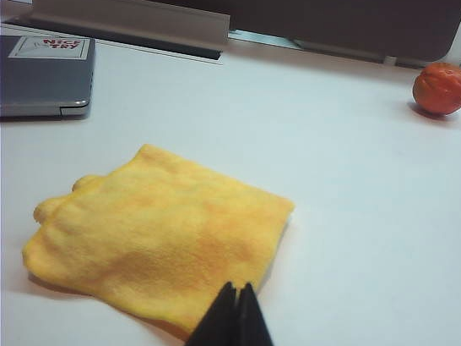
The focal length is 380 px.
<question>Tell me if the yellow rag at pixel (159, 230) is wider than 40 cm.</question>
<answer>no</answer>
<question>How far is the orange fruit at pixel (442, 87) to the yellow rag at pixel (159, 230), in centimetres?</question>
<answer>~44.1 cm</answer>
